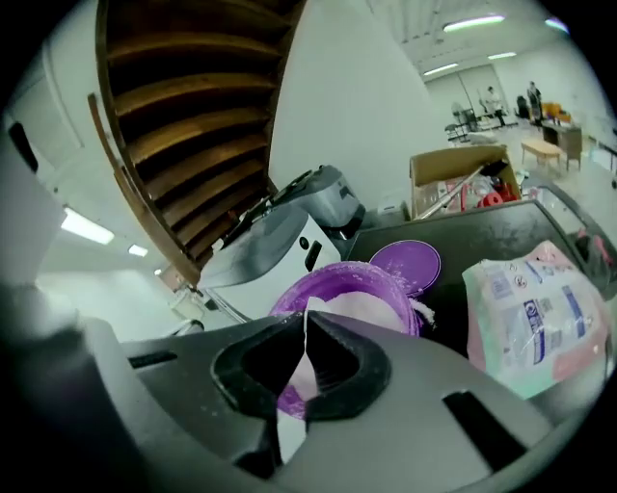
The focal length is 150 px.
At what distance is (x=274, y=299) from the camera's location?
0.449 m

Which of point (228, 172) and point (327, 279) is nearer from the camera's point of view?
point (327, 279)

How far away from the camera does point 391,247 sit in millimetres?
357

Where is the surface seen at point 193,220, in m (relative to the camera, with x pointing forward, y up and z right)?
(1.192, 0.199, -1.115)

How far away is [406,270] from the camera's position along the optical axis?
28.1 centimetres

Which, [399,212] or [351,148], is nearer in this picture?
[399,212]

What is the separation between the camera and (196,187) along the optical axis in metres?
1.036

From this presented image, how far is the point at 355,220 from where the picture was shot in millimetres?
1062

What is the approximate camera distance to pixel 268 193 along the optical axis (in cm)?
187.2

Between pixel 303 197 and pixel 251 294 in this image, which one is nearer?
pixel 251 294

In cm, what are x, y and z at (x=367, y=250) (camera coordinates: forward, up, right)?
(42.5, -2.9, 18.2)

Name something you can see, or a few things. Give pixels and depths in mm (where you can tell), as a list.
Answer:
- detergent pouch [535, 324]
- white scoop [306, 381]
- white washing machine [281, 241]: 477 mm

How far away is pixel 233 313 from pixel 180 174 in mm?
999

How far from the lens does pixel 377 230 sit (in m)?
0.468

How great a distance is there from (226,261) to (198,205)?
979mm

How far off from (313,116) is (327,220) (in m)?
0.914

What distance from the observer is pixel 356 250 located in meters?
0.458

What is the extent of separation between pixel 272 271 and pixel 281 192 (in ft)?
2.303
